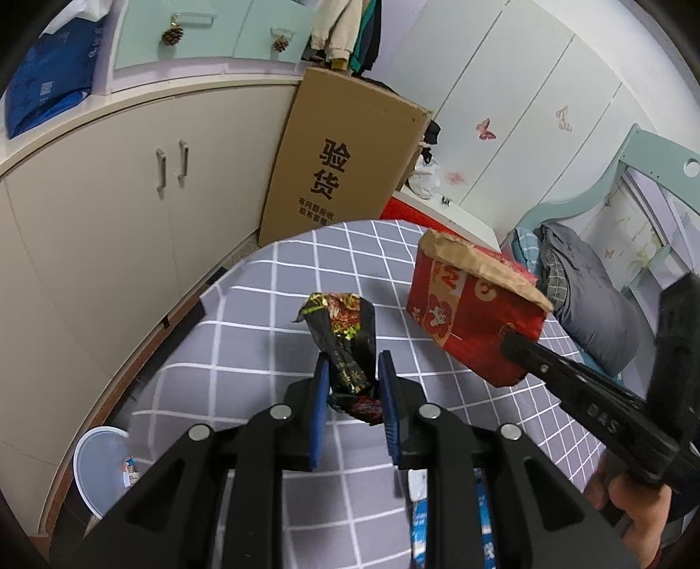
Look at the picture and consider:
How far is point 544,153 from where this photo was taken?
109.6 centimetres

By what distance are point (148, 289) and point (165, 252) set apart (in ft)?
0.396

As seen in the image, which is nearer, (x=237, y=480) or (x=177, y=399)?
(x=237, y=480)

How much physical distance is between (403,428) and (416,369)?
0.145m

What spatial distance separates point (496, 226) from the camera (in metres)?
1.502

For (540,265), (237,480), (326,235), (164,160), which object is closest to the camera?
(237,480)

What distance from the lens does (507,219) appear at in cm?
144.9

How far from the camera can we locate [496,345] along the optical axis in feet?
0.560

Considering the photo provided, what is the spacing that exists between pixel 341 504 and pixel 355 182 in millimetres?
932

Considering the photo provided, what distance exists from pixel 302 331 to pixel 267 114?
825 millimetres

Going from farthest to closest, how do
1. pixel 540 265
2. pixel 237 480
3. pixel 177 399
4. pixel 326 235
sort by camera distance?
1. pixel 540 265
2. pixel 326 235
3. pixel 177 399
4. pixel 237 480

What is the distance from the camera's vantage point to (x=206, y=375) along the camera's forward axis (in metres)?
0.145

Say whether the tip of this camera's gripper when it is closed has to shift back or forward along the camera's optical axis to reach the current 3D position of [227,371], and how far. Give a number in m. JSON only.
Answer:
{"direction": "forward", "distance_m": 0.022}

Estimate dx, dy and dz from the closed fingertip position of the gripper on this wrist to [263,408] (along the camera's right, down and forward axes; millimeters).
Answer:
(-54, 35, 16)

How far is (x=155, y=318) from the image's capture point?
70.7cm

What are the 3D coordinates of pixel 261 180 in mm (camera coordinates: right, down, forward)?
(-357, -440, 951)

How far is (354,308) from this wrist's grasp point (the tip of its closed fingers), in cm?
2.8

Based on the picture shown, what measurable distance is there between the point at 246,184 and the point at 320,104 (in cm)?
38.6

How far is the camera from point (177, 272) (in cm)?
73.2

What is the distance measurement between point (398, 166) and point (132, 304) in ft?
3.047

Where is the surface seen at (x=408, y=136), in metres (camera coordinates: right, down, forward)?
(0.181, -0.502, 0.745)

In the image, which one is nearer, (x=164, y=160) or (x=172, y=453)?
(x=172, y=453)

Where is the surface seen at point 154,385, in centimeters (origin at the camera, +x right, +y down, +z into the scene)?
(-12.8, 5.9, 13.1)

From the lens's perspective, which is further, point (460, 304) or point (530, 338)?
point (460, 304)

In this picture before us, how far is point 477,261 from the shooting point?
163 mm

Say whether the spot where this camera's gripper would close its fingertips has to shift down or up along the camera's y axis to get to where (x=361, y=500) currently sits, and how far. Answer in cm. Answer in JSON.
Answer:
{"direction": "down", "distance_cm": 9.1}

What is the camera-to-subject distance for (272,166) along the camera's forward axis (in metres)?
0.968
